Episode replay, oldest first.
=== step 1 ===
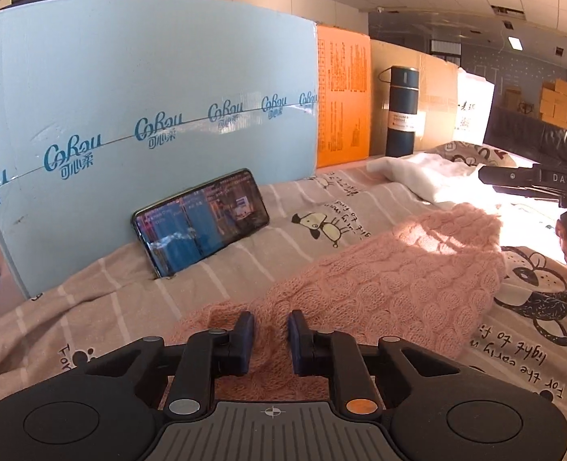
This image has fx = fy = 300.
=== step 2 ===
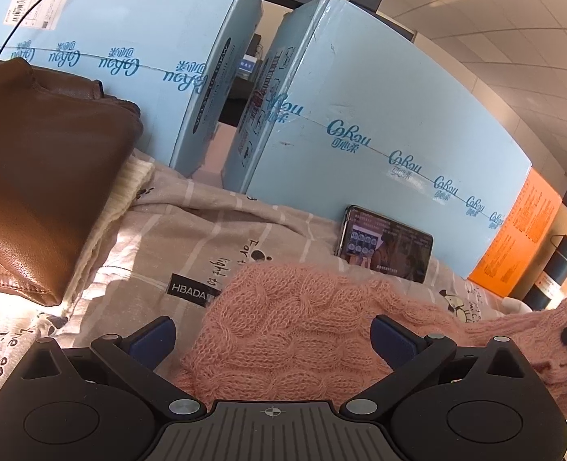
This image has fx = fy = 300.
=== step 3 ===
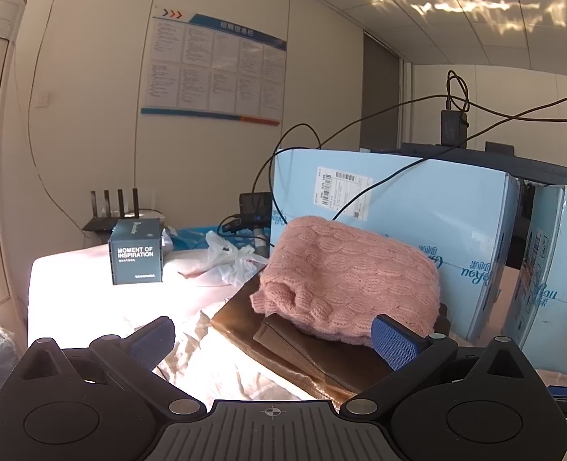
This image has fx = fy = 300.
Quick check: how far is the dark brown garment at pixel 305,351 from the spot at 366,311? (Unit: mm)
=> 73
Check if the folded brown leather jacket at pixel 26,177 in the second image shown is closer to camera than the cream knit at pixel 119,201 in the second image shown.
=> yes
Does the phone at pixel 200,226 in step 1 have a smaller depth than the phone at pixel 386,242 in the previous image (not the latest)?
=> yes
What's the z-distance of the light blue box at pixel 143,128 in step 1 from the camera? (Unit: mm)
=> 247
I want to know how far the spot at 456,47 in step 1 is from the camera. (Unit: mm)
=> 4945
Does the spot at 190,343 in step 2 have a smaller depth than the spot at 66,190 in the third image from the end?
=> yes
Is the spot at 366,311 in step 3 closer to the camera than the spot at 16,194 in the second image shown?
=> no
